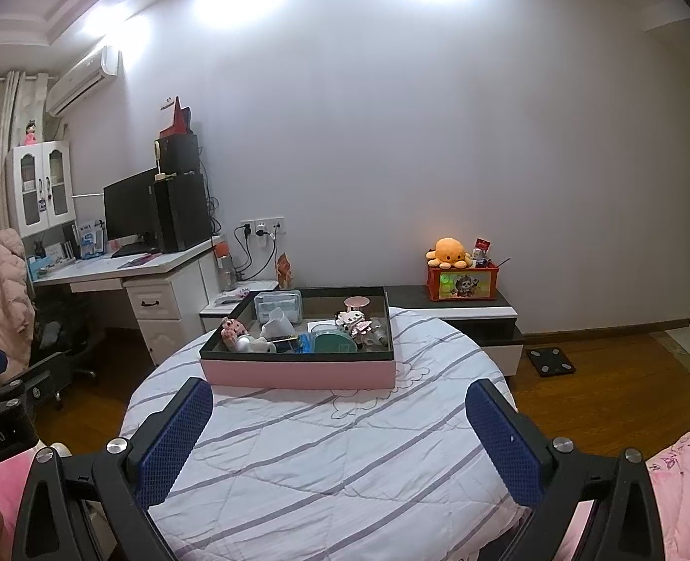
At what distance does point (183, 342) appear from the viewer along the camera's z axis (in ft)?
4.10

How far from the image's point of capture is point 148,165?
1.52 m

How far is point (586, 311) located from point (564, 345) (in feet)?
0.91

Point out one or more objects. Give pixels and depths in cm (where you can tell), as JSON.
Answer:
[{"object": "round table", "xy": [343, 475], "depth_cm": 26.1}, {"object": "clear plastic case", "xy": [278, 304]}, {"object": "orange plush", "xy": [449, 253], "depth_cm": 131.1}, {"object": "teal round tin", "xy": [336, 342], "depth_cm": 44.4}, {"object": "shallow pink box", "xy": [299, 374], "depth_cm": 39.4}]

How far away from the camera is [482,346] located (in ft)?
4.02

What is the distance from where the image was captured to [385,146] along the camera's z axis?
138.2 centimetres

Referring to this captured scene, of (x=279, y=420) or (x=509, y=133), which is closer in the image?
(x=279, y=420)

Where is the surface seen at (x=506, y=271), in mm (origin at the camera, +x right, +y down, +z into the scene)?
(890, -56, 1509)

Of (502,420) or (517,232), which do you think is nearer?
(502,420)

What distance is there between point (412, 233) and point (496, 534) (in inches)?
56.38

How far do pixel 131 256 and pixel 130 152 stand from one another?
0.74 meters

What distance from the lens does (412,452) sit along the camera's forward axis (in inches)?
11.06

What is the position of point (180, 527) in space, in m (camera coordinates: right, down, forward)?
(-0.158, 0.235, 0.185)

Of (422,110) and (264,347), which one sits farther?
(422,110)

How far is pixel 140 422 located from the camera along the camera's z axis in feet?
1.04

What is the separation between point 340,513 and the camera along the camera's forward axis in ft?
0.71

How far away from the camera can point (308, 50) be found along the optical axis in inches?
48.78

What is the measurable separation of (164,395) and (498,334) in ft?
4.27
